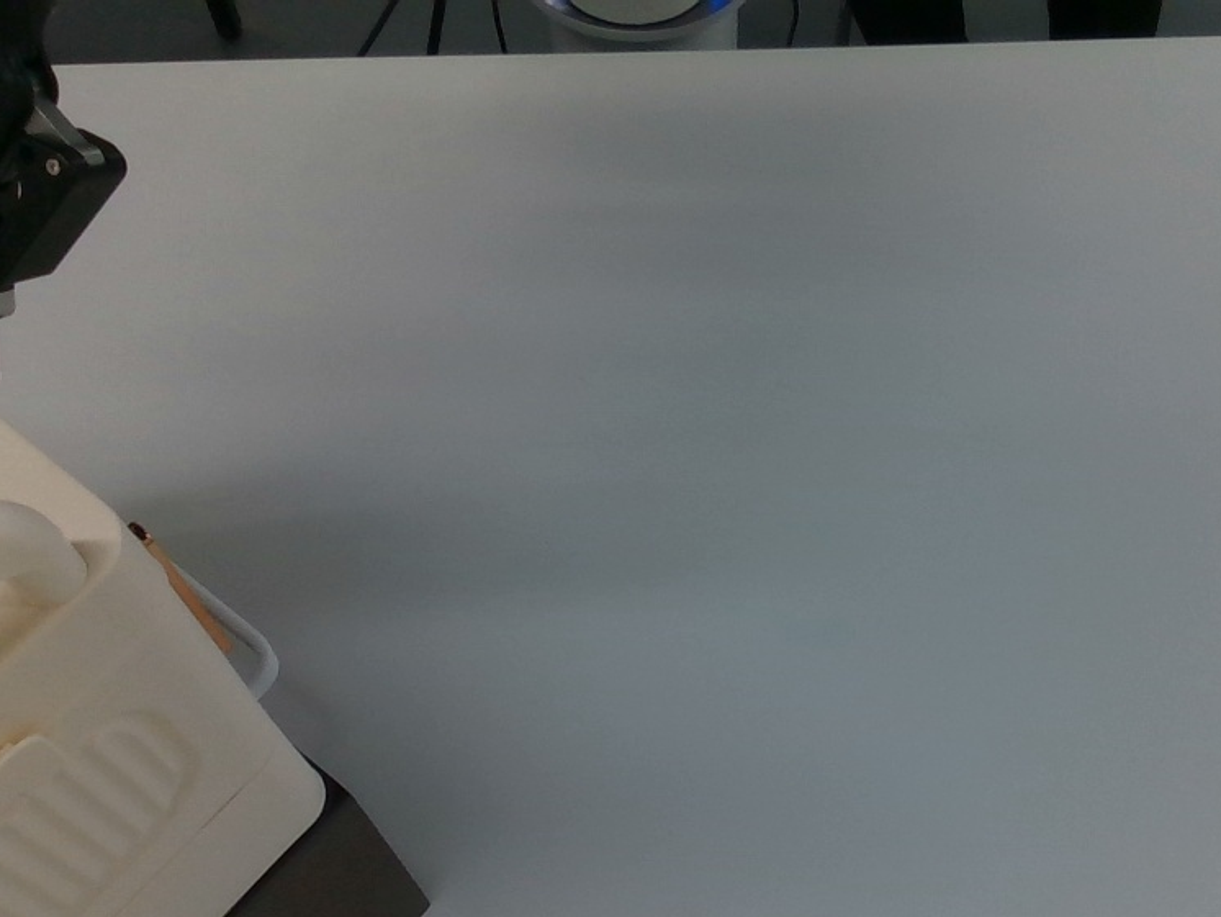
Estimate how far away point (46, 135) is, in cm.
47.1
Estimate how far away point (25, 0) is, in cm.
46.0
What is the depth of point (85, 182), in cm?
47.6
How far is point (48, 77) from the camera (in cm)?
47.4
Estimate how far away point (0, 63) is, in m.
0.459
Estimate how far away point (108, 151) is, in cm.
48.1
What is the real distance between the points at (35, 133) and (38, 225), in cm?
2.9
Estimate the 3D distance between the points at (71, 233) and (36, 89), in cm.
4.8
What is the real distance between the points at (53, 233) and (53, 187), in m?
0.023
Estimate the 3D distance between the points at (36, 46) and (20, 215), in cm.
5.4
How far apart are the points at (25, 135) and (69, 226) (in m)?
0.031
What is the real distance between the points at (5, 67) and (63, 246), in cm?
6.2
